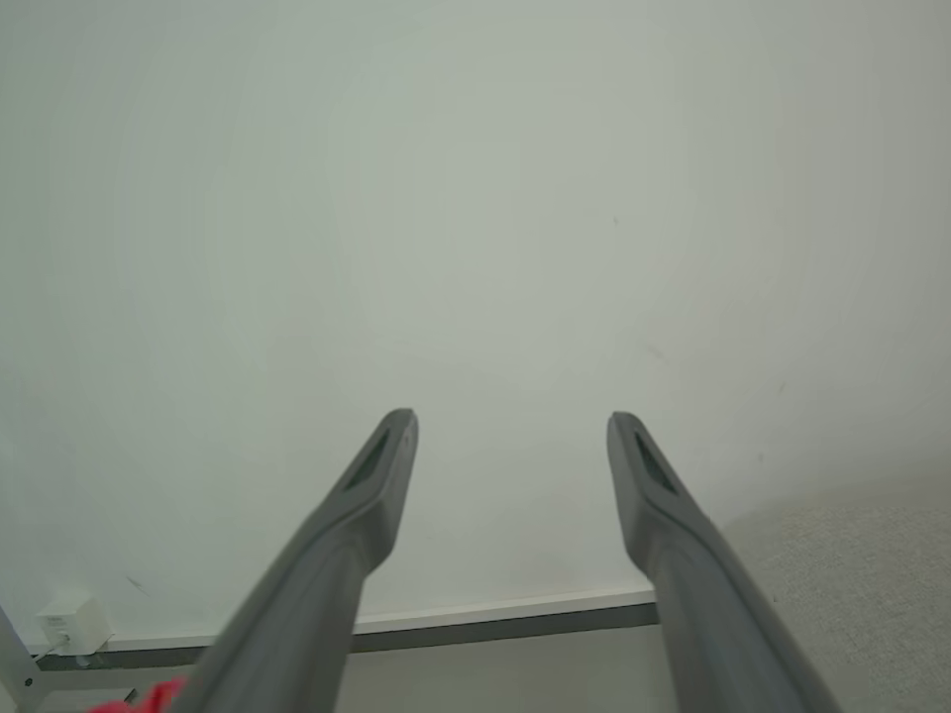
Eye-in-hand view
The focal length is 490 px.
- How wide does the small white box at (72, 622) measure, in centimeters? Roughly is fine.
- 10 cm
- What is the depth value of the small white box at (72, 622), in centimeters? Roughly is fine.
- 79 cm
